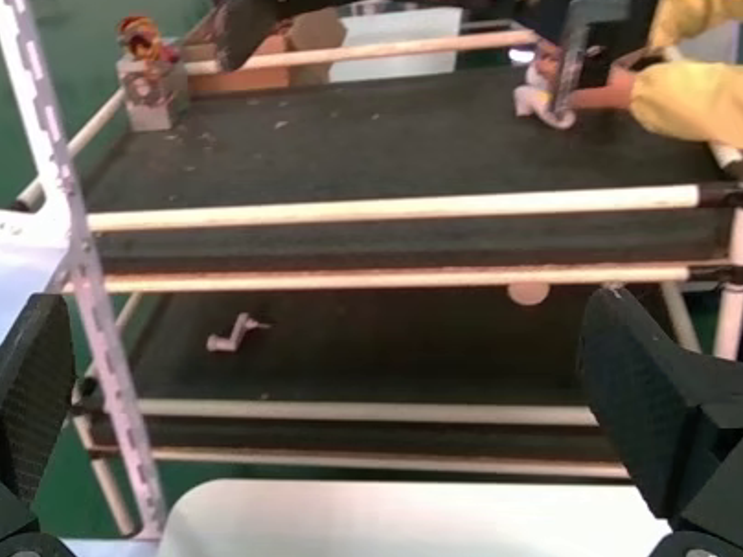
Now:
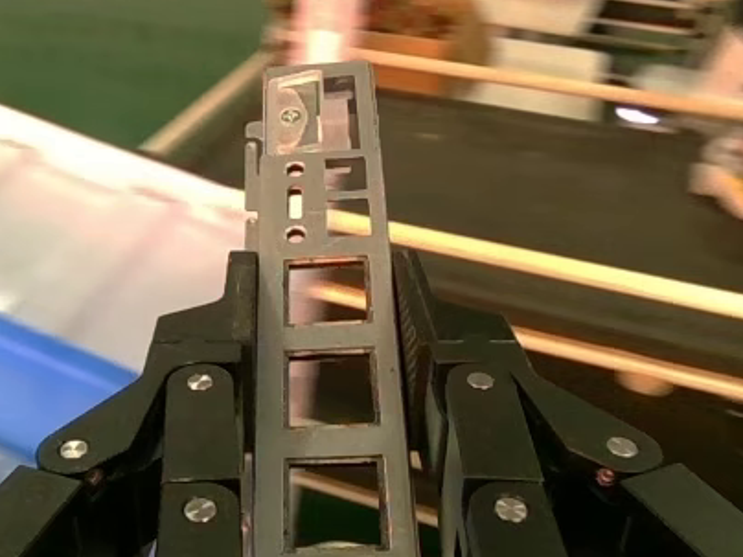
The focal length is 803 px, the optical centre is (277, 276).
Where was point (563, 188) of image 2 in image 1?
[401, 139]
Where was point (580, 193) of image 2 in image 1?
[415, 141]
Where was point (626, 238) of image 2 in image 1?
[453, 169]
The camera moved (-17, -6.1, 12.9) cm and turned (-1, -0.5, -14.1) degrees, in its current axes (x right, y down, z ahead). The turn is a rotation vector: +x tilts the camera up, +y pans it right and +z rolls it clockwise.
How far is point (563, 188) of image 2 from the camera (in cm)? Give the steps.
Match in image 1: (401, 139)
Lens distortion: small
Corrected for the turn = (401, 139) rotated by (1, 0.5, 14.1) degrees = (440, 160)
Disparity in x = 440 − 563 = -123 px
Pixels from centre = 440 − 277 = 163 px
Depth = (focal length × move right − pixels from centre × move ahead) / disparity = (803 × (-17) − 163 × 12.9) / (-123) = (-13651 − 2102.7) / (-123) = -15753.7 / (-123) = 128.1 cm
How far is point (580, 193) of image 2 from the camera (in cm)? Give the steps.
Match in image 1: (415, 141)
Lens distortion: small
Corrected for the turn = (415, 141) rotated by (1, 0.5, 14.1) degrees = (453, 165)
Disparity in x = 453 − 580 = -127 px
Pixels from centre = 453 − 277 = 176 px
Depth = (focal length × move right − pixels from centre × move ahead) / disparity = (803 × (-17) − 176 × 12.9) / (-127) = (-13651 − 2270.4) / (-127) = -15921.4 / (-127) = 125.4 cm
